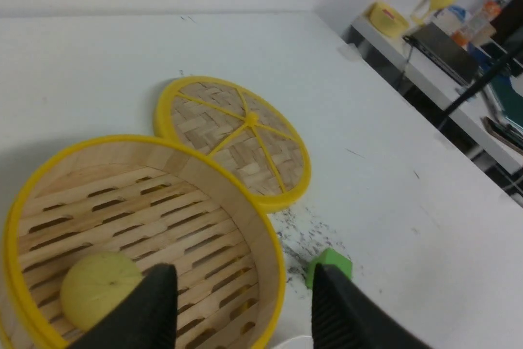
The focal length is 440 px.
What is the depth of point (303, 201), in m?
0.564
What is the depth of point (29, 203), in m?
0.347
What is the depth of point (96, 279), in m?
0.298
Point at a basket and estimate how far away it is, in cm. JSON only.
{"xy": [129, 194], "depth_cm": 40.4}
